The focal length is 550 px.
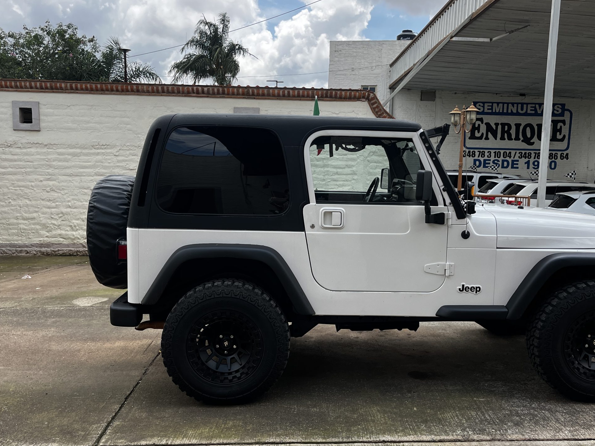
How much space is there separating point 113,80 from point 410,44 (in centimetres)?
1758

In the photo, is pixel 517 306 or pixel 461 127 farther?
pixel 461 127

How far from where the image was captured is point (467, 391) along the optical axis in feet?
13.2

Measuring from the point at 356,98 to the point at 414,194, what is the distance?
6768 millimetres

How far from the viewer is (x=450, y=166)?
19893 mm

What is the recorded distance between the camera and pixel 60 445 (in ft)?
10.8

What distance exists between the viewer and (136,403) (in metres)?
3.91

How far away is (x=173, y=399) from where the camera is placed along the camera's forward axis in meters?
3.97

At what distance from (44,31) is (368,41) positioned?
2150 centimetres

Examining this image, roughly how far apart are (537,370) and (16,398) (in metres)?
3.73

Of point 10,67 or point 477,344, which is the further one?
point 10,67

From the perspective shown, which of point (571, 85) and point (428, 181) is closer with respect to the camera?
point (428, 181)

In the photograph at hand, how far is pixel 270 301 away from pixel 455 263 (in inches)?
51.3

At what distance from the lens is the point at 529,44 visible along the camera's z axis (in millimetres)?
13009

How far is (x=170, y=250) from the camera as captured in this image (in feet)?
12.2

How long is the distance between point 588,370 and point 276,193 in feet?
8.18

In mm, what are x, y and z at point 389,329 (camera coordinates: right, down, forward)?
(757, 875, 4425)

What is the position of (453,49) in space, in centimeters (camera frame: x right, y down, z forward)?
(392, -434, 1364)

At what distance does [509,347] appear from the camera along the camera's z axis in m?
5.07

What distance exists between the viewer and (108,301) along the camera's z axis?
22.7ft

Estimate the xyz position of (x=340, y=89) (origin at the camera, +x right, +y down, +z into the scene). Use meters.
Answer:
(0.79, -2.41, 9.93)

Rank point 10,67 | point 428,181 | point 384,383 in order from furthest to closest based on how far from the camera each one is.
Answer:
1. point 10,67
2. point 384,383
3. point 428,181

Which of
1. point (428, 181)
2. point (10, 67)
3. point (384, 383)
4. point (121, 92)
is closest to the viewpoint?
point (428, 181)
